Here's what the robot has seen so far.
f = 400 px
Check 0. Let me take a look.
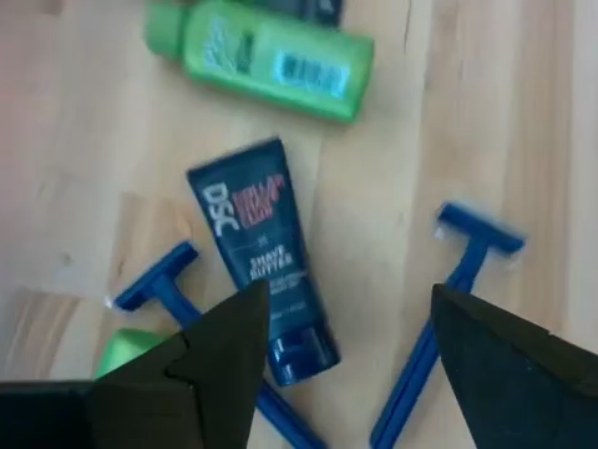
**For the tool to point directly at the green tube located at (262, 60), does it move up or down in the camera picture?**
up

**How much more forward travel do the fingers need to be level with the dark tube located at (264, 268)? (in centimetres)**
5.8

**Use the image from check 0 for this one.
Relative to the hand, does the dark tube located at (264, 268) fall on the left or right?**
left

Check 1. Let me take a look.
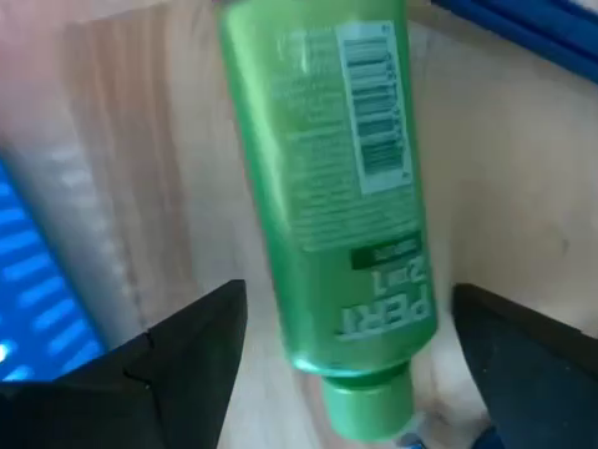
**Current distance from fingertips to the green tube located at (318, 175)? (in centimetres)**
4.2

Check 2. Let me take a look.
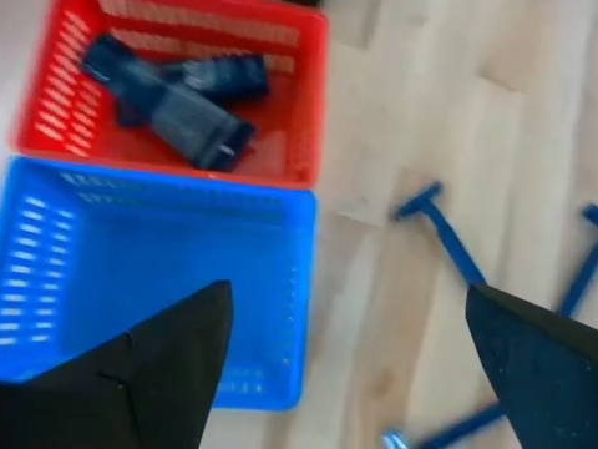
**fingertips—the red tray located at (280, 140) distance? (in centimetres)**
19.2

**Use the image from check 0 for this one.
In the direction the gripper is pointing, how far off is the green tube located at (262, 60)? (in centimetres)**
8.4

